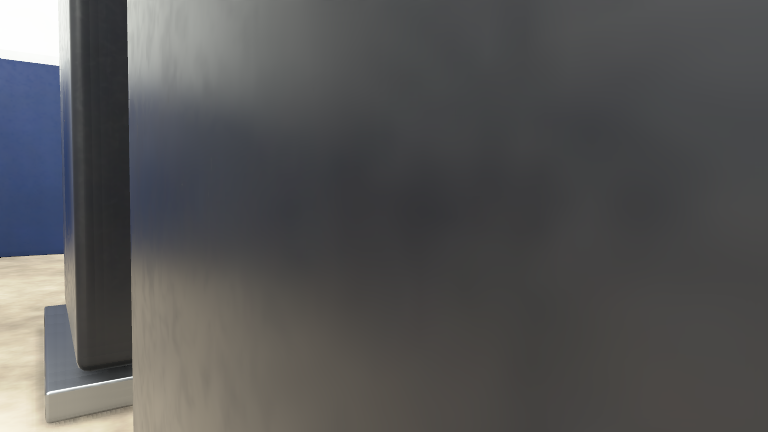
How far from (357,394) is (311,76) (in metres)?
0.085

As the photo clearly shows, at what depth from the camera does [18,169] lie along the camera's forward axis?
366.7 cm

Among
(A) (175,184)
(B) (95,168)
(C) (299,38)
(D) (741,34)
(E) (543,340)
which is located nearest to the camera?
(D) (741,34)

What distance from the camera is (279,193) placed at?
157 mm

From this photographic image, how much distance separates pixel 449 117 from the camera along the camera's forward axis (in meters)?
0.091

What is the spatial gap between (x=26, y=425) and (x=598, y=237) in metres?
1.499

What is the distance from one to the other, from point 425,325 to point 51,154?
14.794 feet

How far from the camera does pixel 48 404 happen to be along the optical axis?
1.173 metres

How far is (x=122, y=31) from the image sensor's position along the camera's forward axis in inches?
50.09

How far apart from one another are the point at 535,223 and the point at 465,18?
0.039m

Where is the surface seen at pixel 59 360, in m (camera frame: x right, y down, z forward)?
(-0.909, 0.405, 1.378)

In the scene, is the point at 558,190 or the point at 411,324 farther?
the point at 411,324

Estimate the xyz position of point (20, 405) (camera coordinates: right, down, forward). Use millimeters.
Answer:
(-942, 491, 1275)

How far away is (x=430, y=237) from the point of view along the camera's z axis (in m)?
0.096

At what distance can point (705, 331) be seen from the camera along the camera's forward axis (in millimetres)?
56

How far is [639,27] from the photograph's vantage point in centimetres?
6.2

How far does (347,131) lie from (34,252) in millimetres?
4512

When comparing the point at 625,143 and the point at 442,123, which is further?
the point at 442,123

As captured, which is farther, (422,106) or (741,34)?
(422,106)

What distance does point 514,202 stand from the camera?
7.9 cm

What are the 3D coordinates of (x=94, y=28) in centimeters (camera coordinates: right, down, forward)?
(-72.8, -47.2, 123.7)

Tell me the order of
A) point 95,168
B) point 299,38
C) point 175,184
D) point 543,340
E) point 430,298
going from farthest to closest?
point 95,168, point 175,184, point 299,38, point 430,298, point 543,340
